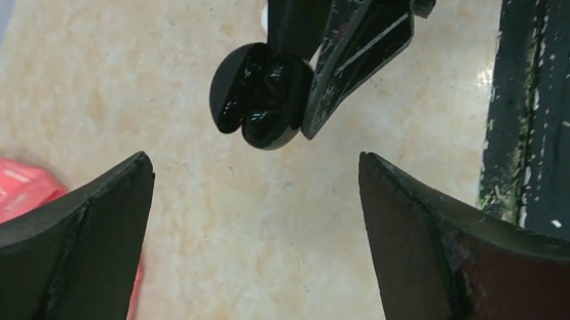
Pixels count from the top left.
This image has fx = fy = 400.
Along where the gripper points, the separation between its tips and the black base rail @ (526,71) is 6.6 in.
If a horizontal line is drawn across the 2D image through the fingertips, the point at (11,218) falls below it.
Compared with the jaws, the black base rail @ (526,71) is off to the right.
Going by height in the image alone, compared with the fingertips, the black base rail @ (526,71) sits higher.
